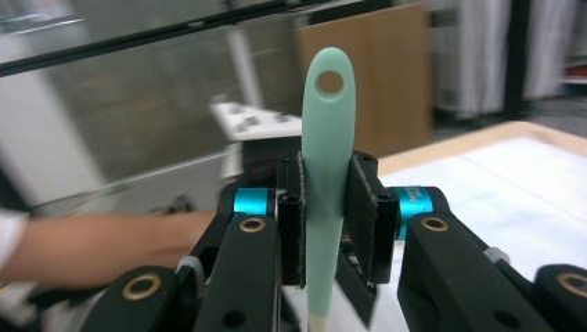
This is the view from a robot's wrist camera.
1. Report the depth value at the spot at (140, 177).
267.5 centimeters.
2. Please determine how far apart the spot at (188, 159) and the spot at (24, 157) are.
128.3 centimeters.
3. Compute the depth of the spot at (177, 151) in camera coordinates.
264.1 centimeters.
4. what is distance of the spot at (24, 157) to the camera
242.9 centimeters.
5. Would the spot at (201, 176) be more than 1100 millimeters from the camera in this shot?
Yes.
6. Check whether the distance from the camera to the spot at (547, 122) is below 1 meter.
No.
